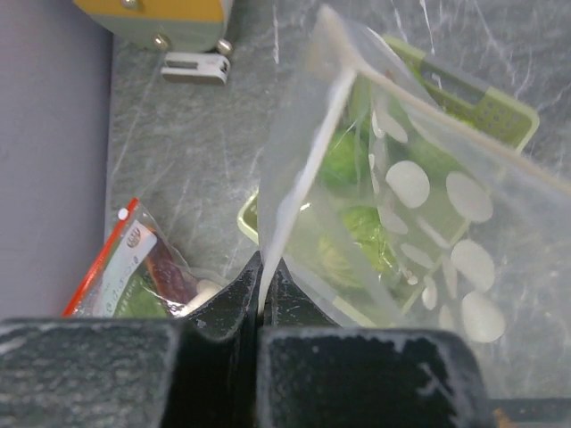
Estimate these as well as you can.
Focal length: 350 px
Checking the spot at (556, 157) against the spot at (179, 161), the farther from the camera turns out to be the spot at (179, 161).
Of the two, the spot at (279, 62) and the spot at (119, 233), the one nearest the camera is the spot at (119, 233).
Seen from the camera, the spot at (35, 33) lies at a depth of 474 millimetres.
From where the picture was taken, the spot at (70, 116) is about 522 millimetres away.
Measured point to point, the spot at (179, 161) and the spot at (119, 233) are 140 millimetres apart.
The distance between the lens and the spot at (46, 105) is 479 millimetres.
